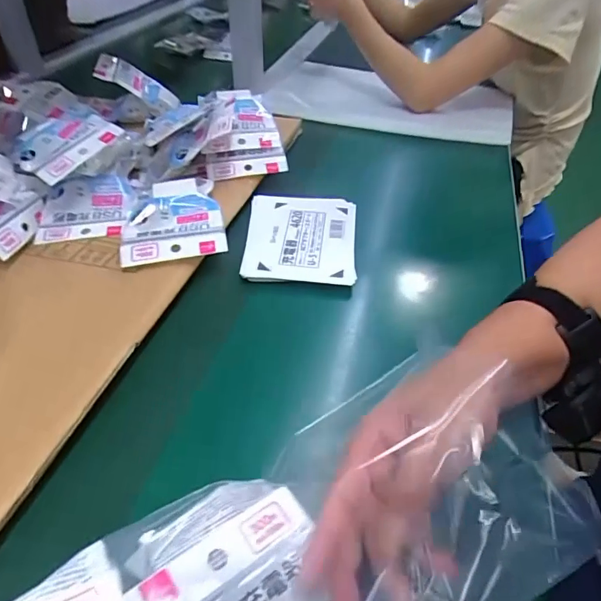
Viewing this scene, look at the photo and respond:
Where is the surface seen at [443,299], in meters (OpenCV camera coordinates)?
(0.302, -0.002, 0.975)

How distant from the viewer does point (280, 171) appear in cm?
57.1

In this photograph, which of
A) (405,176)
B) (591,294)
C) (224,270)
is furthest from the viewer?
(405,176)

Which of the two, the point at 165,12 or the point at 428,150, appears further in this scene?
the point at 165,12

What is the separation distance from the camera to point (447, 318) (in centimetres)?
99.6

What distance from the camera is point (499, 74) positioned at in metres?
0.735

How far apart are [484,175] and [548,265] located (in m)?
0.491

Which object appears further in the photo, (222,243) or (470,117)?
(470,117)

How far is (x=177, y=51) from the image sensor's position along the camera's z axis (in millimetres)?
1056

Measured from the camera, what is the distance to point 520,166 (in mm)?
877

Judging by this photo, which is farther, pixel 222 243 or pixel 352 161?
pixel 352 161

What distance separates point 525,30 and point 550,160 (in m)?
0.354

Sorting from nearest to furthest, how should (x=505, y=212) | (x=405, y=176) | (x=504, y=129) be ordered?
(x=504, y=129) < (x=405, y=176) < (x=505, y=212)

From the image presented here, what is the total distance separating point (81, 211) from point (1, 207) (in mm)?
74

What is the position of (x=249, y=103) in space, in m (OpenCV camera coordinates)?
(-0.067, -0.258, 0.608)

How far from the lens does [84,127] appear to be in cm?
50.1

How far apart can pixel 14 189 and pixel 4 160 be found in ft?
0.122

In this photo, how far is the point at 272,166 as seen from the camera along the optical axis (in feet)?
1.868

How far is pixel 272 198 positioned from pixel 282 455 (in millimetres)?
288

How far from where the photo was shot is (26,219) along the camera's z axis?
47.8 cm

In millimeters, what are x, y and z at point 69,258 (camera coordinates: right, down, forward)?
(-227, -42, 456)

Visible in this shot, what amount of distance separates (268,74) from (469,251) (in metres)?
0.535

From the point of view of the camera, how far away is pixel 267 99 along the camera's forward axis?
0.787 metres
